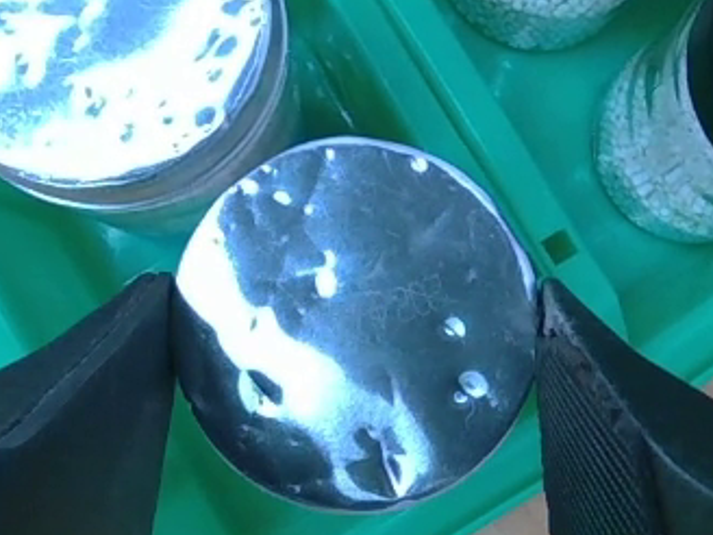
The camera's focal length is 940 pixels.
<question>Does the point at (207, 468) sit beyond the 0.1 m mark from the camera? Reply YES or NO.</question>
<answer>YES</answer>
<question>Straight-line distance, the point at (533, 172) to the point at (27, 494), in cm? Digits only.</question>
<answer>15.4</answer>
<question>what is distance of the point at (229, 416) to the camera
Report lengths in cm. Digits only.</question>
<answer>14.0</answer>
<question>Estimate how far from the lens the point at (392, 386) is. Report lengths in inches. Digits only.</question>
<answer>5.5</answer>
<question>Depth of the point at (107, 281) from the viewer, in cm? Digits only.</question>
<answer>29.2</answer>
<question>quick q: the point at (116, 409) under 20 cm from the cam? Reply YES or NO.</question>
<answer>YES</answer>
